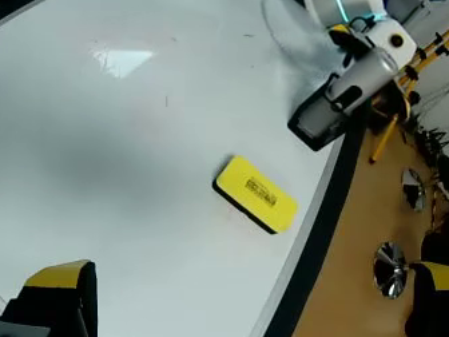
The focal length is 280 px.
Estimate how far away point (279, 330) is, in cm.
30.1
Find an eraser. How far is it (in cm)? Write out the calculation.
Location: (255, 194)
Endpoints: (222, 167), (292, 225)
Size in pixels = √((292 − 222)² + (225 − 167)²) = 91 px
Real size ≈ 11.7 cm
Distance from the camera = focal length × real size / size in pixels = 280 × 11.7 / 91 = 36.0 cm
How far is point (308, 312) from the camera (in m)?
1.156
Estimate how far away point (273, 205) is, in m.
0.352
